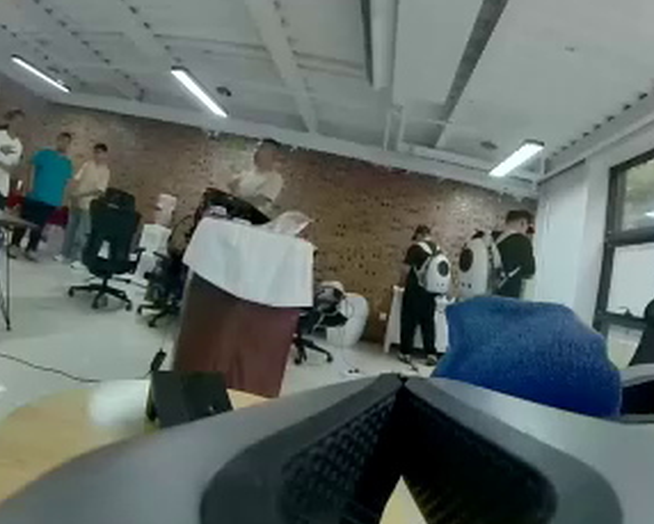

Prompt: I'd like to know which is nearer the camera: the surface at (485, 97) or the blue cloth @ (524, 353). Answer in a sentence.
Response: Between the surface at (485, 97) and the blue cloth @ (524, 353), the lens is nearest to the blue cloth @ (524, 353).

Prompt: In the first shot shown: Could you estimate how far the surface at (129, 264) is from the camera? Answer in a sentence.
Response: The depth of the surface at (129, 264) is 348 cm.

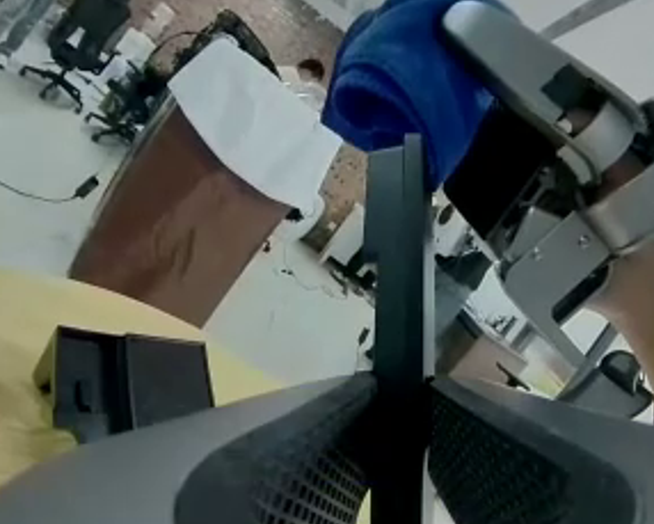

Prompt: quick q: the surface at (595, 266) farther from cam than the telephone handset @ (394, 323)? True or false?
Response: true

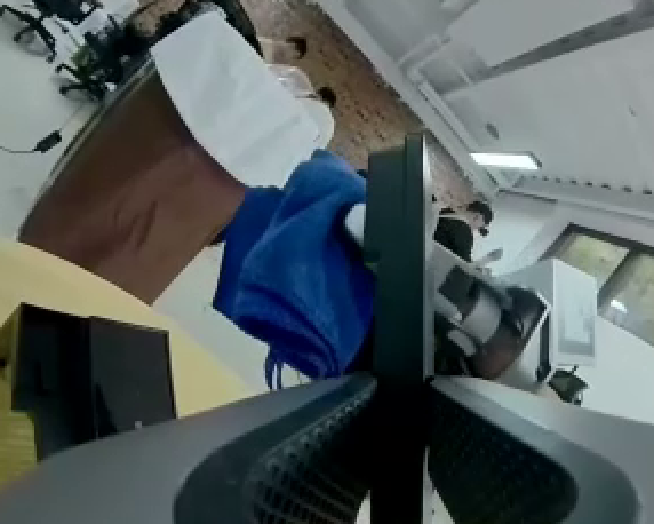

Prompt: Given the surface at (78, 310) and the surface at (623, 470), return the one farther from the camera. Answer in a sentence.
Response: Between the surface at (78, 310) and the surface at (623, 470), the object deeper in the scene is the surface at (78, 310).

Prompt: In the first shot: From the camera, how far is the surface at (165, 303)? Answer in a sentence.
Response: Looking through the camera, the surface at (165, 303) is about 362 cm away.

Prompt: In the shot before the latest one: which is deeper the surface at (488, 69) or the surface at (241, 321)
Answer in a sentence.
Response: Given the surface at (488, 69) and the surface at (241, 321), the farther one from the lens is the surface at (241, 321).

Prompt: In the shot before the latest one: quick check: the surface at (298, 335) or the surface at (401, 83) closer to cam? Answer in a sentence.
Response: Weighing the surface at (298, 335) against the surface at (401, 83) for camera distance, the nearer is the surface at (401, 83).

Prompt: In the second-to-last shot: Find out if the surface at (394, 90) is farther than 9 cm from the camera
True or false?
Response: true

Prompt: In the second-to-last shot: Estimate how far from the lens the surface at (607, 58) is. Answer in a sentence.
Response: The surface at (607, 58) lies at roughly 177 cm from the camera.

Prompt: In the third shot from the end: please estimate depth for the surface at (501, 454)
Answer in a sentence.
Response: By my estimate, the surface at (501, 454) is 7 cm from the camera.

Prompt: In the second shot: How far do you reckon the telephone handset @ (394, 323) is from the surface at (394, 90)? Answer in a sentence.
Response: Measured in 3D, the distance from the telephone handset @ (394, 323) to the surface at (394, 90) is 10 cm.

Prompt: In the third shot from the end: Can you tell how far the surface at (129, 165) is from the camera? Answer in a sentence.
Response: The range from the camera to the surface at (129, 165) is 527 cm.

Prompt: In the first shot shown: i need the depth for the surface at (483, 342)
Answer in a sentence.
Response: The surface at (483, 342) appears at a camera distance of 13 cm.

